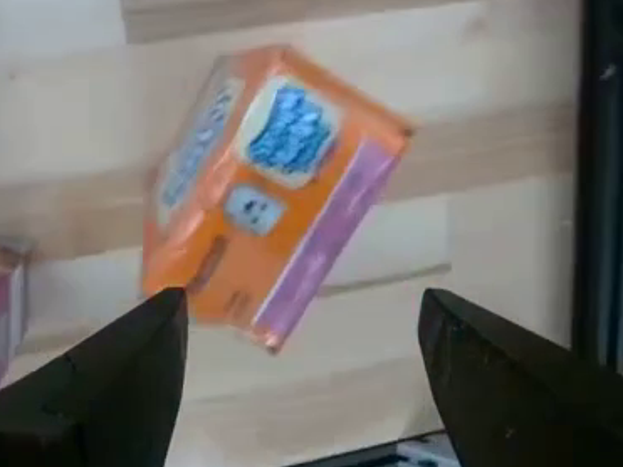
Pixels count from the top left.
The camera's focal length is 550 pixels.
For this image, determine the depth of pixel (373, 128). 13.2cm
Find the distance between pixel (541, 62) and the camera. 26.5cm
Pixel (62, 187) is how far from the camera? 22.7cm
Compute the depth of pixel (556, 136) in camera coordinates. 27.7cm
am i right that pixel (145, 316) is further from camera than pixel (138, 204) no
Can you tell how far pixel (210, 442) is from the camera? 27.7cm
